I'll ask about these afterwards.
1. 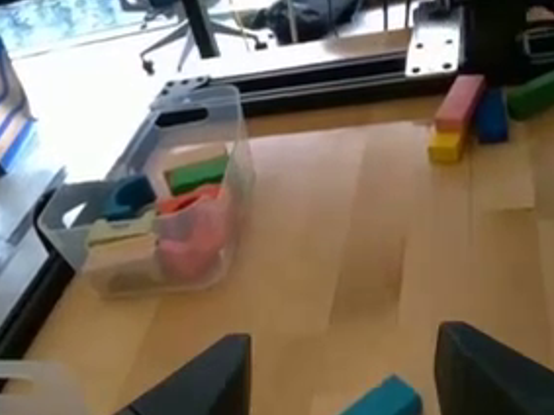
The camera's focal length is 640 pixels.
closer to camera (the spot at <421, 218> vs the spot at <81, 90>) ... The spot at <421, 218>
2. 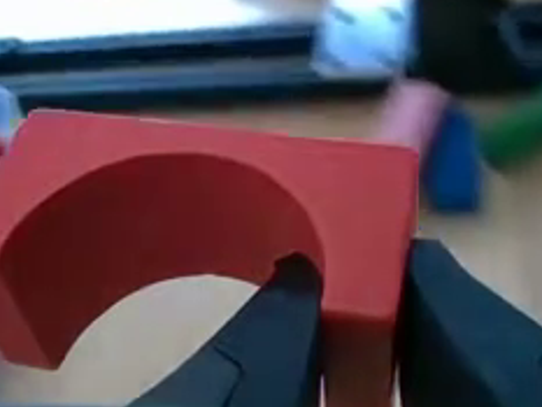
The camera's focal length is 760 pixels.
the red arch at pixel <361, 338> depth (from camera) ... 0.09 meters
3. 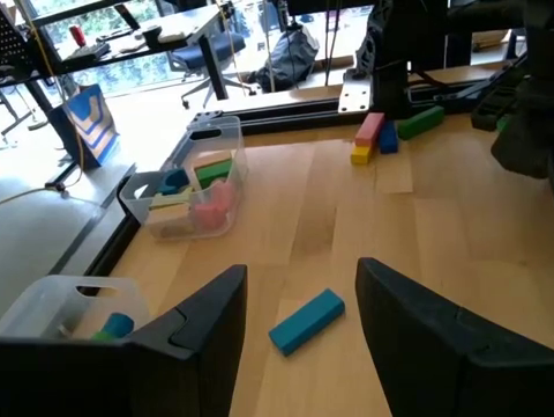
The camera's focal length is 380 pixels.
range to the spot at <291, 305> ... 0.39 meters
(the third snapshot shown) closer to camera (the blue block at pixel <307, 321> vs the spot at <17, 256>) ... The blue block at pixel <307, 321>
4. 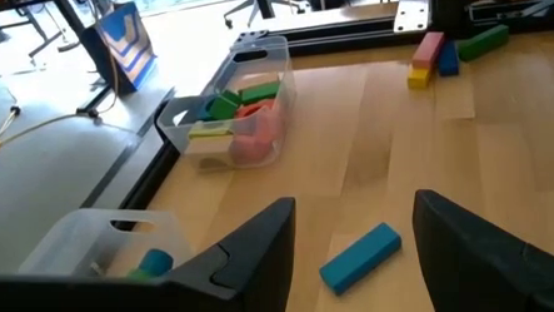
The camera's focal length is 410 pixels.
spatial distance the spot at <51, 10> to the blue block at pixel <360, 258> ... 4.13 meters
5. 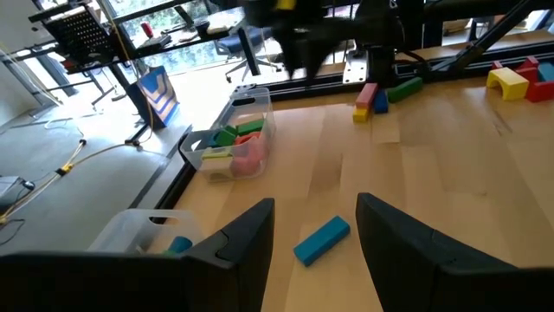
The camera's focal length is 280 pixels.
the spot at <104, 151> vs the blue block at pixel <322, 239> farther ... The spot at <104, 151>
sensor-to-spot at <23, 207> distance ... 2.33 meters
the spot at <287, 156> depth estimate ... 0.52 meters
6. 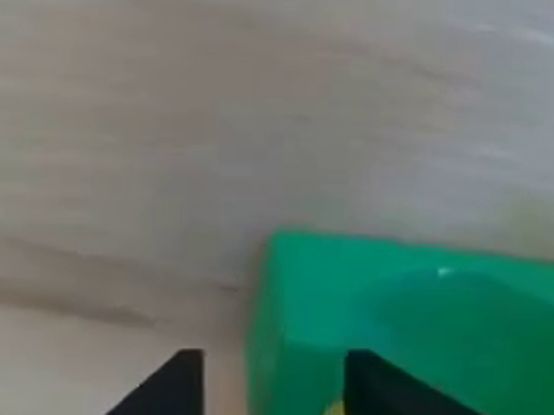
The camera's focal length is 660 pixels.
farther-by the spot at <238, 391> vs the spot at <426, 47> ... 0.04 meters
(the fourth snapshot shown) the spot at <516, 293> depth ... 0.06 meters
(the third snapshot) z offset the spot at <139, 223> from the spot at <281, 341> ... 0.21 meters
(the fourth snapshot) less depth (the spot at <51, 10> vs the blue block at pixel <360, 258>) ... The blue block at pixel <360, 258>
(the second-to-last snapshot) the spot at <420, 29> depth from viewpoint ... 0.81 meters
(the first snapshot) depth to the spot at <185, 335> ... 0.46 meters
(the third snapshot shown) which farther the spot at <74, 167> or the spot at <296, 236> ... The spot at <74, 167>
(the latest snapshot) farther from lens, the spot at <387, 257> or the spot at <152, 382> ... The spot at <387, 257>
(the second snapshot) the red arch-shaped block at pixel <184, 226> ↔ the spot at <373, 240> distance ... 0.03 meters
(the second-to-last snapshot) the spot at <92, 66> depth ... 2.14 meters
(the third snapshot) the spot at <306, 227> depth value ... 0.47 meters
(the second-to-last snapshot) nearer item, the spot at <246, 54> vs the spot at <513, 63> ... The spot at <513, 63>
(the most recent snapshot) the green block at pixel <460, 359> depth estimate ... 0.11 meters
